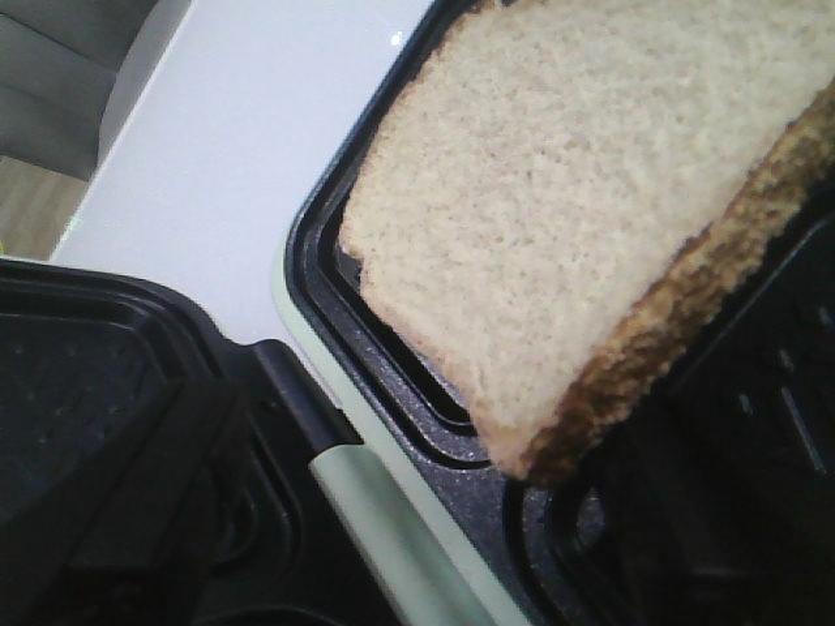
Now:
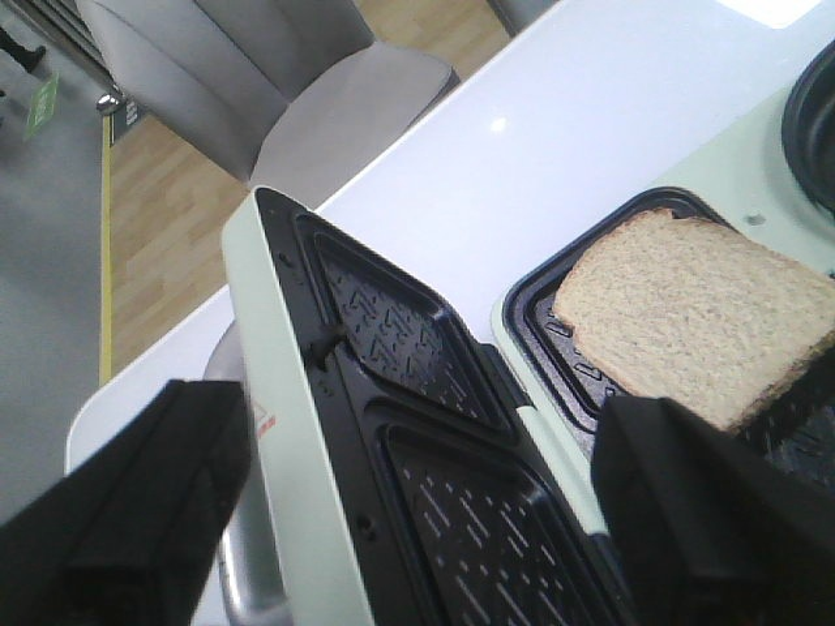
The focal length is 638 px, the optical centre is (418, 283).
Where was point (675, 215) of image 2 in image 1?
[506, 2]
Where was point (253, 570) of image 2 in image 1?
out of view
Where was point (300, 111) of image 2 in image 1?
[129, 79]
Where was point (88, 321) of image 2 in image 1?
hidden
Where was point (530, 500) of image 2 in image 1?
out of view
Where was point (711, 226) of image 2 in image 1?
out of view
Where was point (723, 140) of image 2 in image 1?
out of view
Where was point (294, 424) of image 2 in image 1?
out of view
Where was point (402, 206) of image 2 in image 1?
[181, 148]
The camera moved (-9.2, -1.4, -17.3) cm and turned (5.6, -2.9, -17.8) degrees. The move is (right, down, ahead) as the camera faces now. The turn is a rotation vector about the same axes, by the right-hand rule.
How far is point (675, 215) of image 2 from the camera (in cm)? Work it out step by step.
Match in image 1: (506, 2)
Lens distortion: small
With the camera's turn undone = (506, 2) rotated by (-5.6, 2.9, 17.8) degrees = (606, 114)
Shift in y = 114 − 215 = -101 px
Pixels from centre = 114 − 283 = -169 px
Depth = (focal length × move down − pixels from centre × move ahead) / shift = (638 × (-1.4) − (-169) × (-17.3)) / (-101) = (-893.2 − 2923.7) / (-101) = -3816.9 / (-101) = 37.8 cm
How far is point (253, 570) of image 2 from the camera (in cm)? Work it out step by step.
Match in image 1: out of view, so can't triangulate
Depth by eye ≈ 21.0 cm
